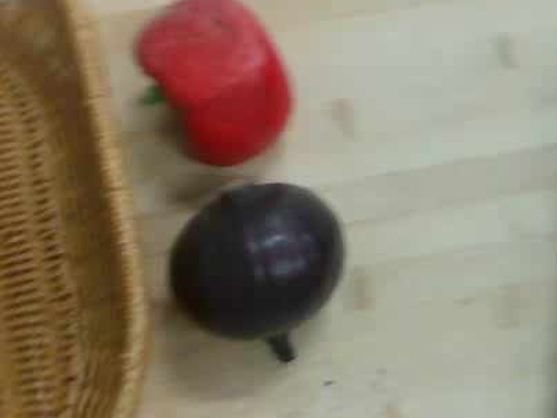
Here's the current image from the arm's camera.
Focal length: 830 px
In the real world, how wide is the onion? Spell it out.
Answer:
Three inches
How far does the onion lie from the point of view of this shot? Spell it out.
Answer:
Fourteen inches
